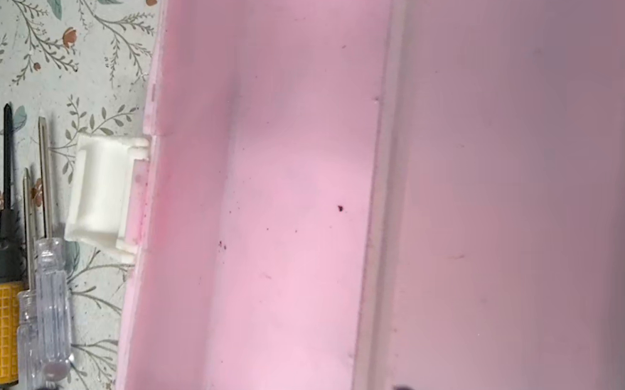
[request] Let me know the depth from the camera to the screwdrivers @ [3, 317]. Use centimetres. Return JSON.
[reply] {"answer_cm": 26.1}
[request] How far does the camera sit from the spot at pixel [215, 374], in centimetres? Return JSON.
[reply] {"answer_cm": 24.0}
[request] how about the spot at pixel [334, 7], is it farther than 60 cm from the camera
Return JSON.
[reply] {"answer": false}
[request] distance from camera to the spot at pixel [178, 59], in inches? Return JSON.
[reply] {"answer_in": 6.9}
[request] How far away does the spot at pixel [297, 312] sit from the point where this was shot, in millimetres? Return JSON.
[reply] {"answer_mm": 230}
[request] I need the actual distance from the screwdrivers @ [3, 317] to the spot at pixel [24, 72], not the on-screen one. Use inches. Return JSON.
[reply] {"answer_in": 5.7}
